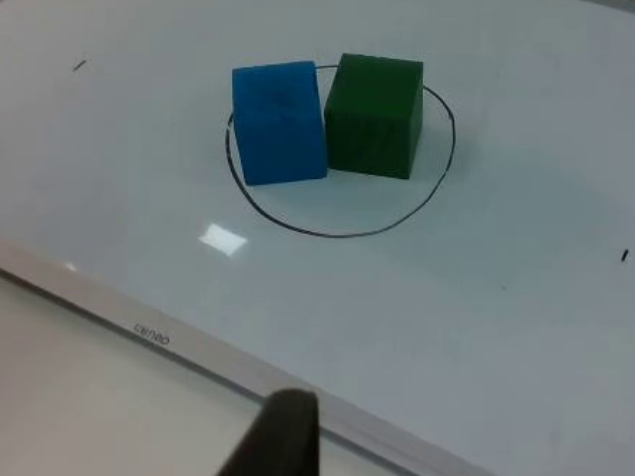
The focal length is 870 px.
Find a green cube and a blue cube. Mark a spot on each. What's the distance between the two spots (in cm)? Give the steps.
Green cube: pixel (374, 105), depth ≈ 48.2 cm
Blue cube: pixel (275, 96), depth ≈ 48.9 cm
Gap across the image ≈ 5.6 cm
Depth gap = 48.9 - 48.2 = 0.7 cm
Straight-line distance = √(gap across the image² + depth gap²) = √(5.6² + 0.7²) = 5.6 cm
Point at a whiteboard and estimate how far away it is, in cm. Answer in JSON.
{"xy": [565, 326], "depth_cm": 44.5}
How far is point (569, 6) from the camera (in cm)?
62.1
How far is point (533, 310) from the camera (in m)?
0.45
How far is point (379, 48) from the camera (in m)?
0.60
